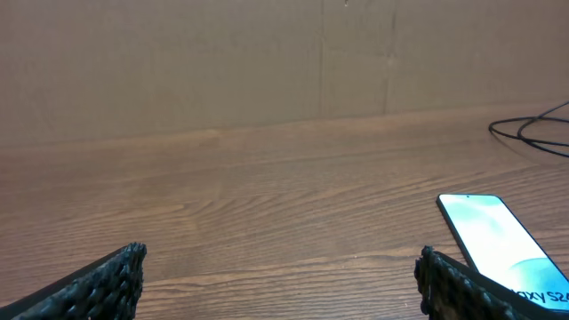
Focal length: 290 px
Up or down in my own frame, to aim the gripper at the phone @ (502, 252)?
down
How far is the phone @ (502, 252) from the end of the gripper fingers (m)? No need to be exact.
0.30 meters
